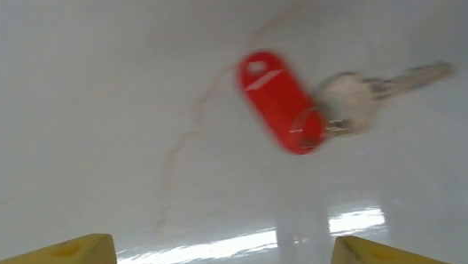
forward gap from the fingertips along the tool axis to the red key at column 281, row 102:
7 cm
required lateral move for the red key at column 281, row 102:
Right
